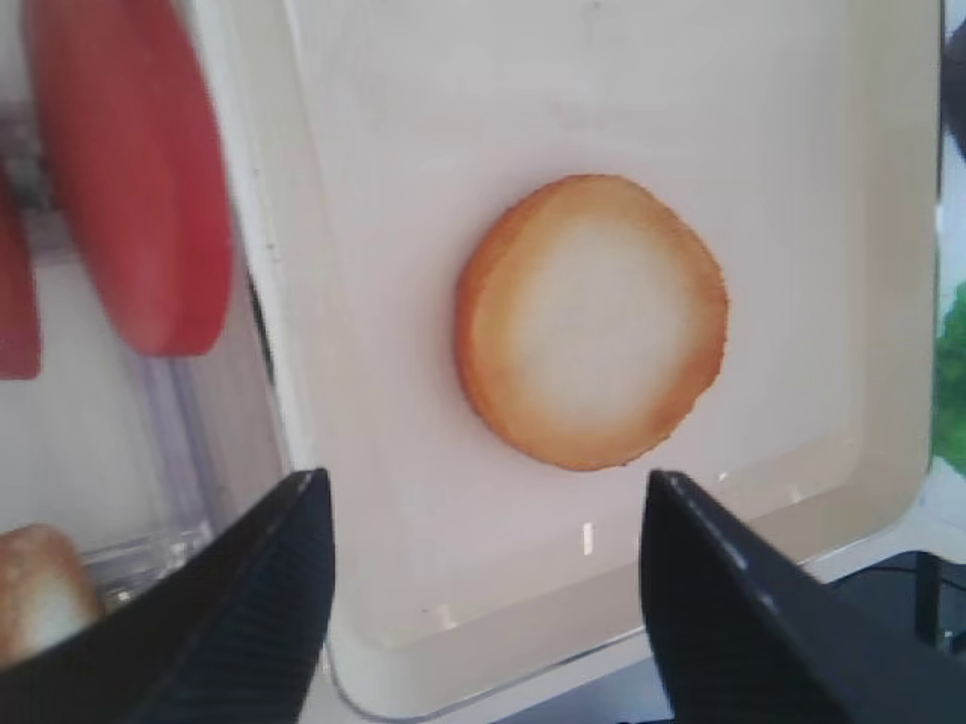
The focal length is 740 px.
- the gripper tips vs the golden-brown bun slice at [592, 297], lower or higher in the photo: lower
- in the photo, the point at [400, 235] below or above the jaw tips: above
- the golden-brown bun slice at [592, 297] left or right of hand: right
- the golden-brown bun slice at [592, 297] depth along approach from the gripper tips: 0.12m
